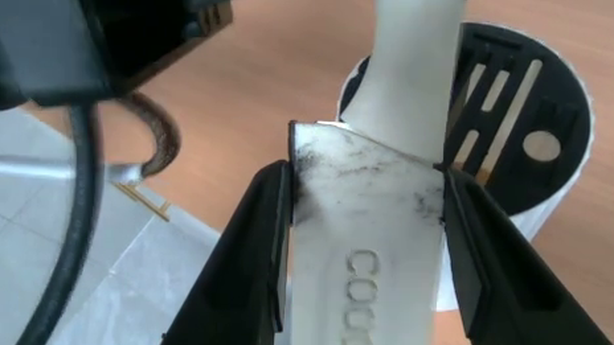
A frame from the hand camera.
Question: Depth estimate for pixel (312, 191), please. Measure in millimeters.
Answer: About 153 mm from the camera.

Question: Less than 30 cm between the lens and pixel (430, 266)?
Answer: Yes.

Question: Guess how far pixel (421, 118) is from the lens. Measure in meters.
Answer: 0.151 m from the camera.

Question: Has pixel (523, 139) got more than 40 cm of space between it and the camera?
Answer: No.

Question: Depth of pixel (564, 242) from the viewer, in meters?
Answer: About 0.407 m from the camera.

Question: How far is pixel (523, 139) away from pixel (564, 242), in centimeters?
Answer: ~21.2 cm

